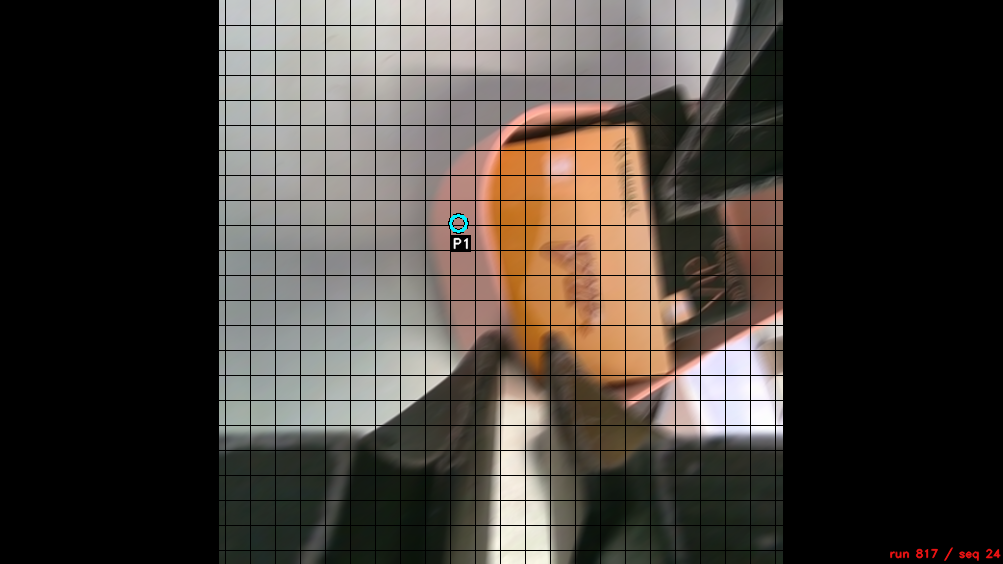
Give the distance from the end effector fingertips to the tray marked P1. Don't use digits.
Four centimetres
